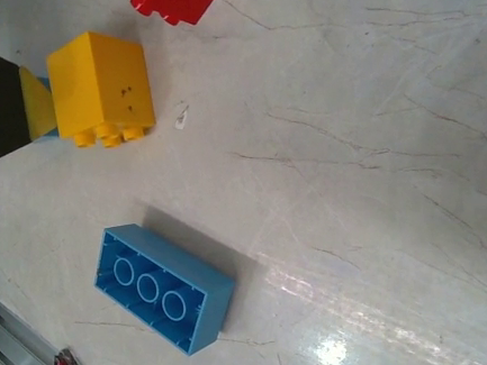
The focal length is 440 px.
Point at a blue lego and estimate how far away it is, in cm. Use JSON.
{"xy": [178, 294], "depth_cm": 18.5}
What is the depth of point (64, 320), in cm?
27.7
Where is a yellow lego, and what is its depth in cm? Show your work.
Location: (98, 72)
Opposite edges: (90, 33), (111, 146)
Span in pixels = sqrt((111 - 90)^2 + (146 - 33)^2) = 115 px
Physical span: about 5.0 cm
Depth = focal length * physical span / span in pixels = 440 * 5.0 / 115 = 19.1 cm
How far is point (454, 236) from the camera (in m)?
0.140
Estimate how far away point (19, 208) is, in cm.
29.0
